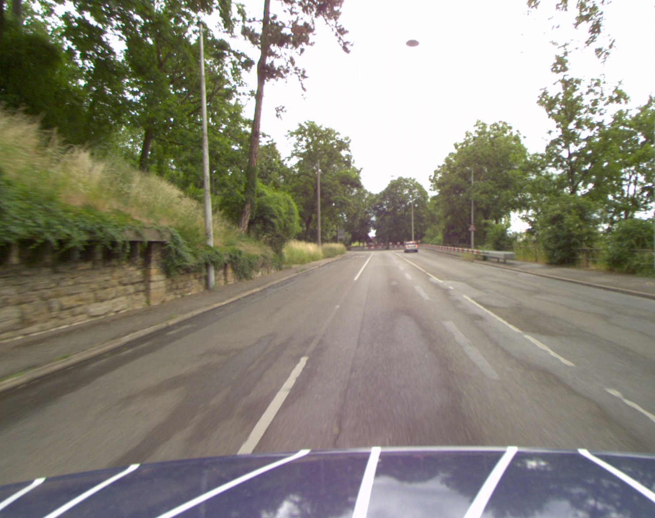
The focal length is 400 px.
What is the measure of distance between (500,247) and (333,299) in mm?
21609

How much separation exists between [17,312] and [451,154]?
159ft

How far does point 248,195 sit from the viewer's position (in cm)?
2120

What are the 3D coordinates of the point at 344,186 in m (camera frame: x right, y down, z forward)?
(2.65, -9.58, 52.88)

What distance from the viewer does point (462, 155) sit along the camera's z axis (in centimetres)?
3941

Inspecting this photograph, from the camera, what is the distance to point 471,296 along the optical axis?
1143cm

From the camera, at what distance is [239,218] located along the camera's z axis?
84.0 ft

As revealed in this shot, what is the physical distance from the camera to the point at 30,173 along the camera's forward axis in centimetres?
788

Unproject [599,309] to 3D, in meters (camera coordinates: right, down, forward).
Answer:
(6.39, 1.18, 8.70)

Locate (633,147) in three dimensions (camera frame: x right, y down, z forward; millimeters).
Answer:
(19431, -7016, 22978)

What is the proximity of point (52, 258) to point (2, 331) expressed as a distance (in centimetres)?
137

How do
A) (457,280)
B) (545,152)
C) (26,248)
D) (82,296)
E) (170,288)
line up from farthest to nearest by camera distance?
(545,152)
(457,280)
(170,288)
(82,296)
(26,248)

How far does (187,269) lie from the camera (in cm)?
1147

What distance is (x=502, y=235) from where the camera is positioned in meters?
29.1

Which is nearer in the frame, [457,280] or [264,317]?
[264,317]

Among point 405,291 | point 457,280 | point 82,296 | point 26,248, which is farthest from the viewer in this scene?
point 457,280

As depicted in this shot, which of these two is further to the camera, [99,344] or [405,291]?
[405,291]

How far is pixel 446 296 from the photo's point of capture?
11518 millimetres

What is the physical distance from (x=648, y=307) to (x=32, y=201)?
12867mm

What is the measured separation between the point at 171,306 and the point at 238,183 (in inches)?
396

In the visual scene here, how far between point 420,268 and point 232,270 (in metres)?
11.6

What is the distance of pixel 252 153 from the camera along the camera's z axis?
21044 mm
